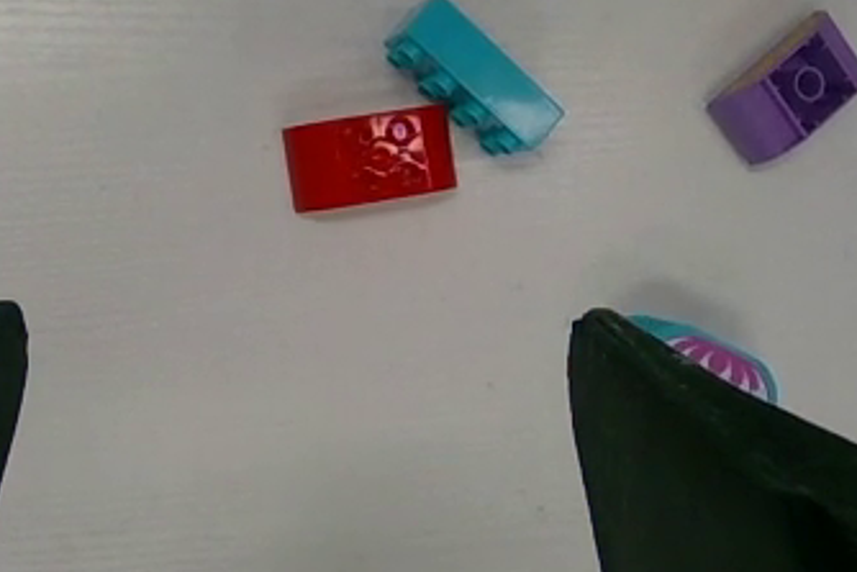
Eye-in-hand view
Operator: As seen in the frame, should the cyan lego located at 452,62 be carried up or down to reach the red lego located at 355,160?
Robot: down
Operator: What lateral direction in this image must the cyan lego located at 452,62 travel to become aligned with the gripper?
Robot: left
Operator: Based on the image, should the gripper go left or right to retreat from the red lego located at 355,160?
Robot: left
